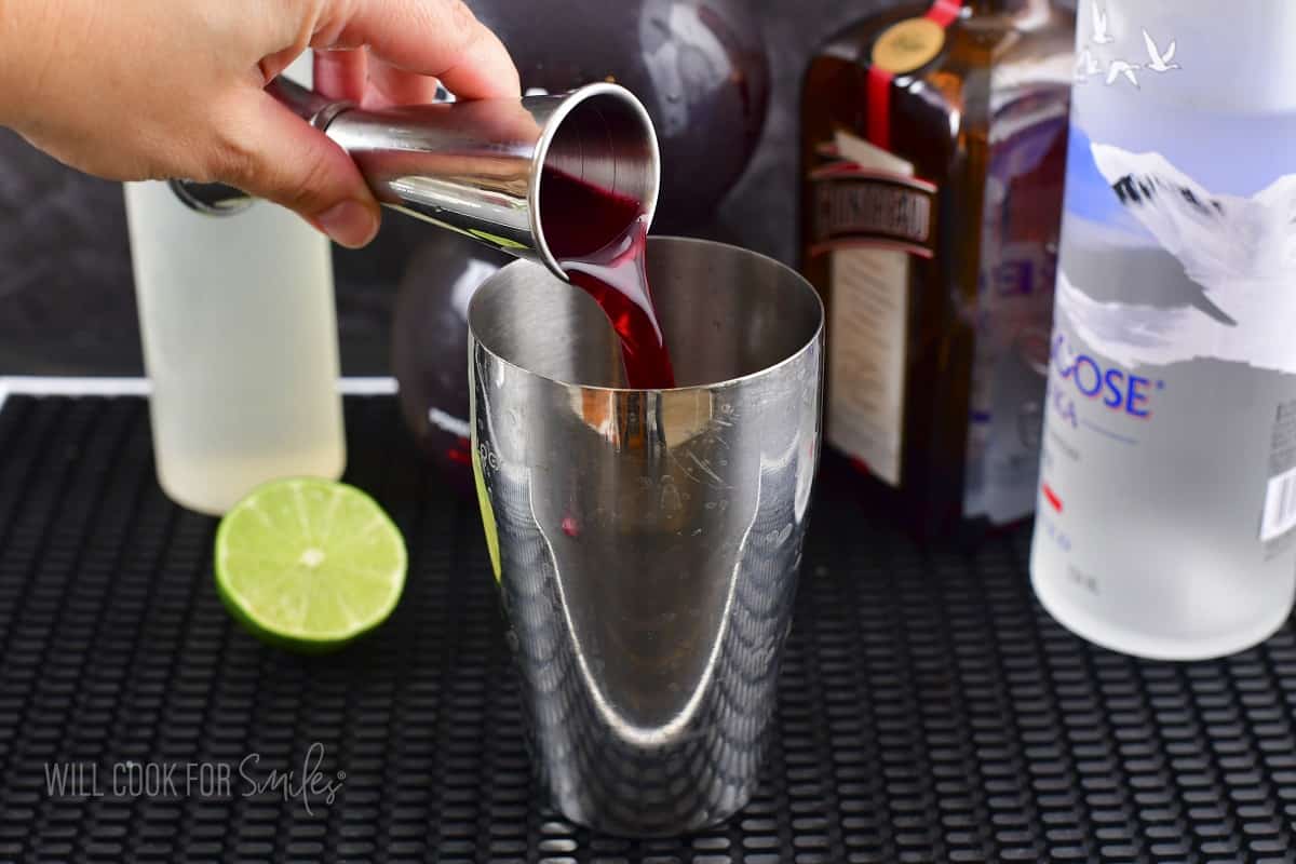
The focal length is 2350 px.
Input: Camera-to-simple syrup bottle at <234, 345> range, in cm?
Output: That's 70.5 centimetres.
Input: What's the range from the camera to the lime half at <309, 564>, in cm?
Output: Maybe 65.7 centimetres.
Input: how wide the lime half at <309, 564> is, in cm?
Output: Around 5.3 centimetres, I'd say.
Input: Does the width of the simple syrup bottle at <234, 345> exceed 2.9 centimetres?
Output: yes
Input: How far off is the simple syrup bottle at <234, 345> from the lime half at <309, 564>, in cm?
Output: approx 8.4 centimetres
